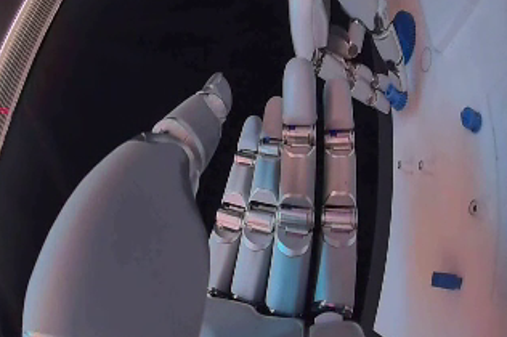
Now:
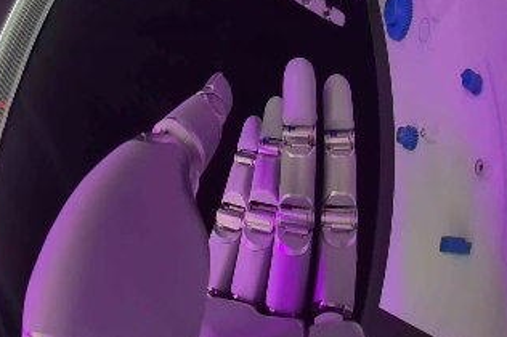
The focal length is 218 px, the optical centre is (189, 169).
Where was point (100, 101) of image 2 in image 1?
[102, 112]
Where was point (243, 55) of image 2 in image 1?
[244, 72]
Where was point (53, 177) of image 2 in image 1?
[54, 185]
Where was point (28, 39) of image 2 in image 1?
[32, 45]
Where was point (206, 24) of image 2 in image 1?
[208, 40]
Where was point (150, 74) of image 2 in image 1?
[151, 88]
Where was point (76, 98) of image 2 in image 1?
[78, 108]
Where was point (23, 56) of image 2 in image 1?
[26, 62]
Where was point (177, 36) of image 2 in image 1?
[179, 50]
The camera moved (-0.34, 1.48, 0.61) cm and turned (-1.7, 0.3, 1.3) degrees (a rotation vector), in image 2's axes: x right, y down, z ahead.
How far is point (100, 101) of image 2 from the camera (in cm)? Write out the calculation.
Same point in image 1: (102, 112)
Lens distortion: too large to triangulate
Estimated depth: about 73.2 cm
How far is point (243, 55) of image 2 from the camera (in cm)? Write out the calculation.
Same point in image 1: (244, 72)
Lens distortion: too large to triangulate
Estimated depth: about 54.8 cm
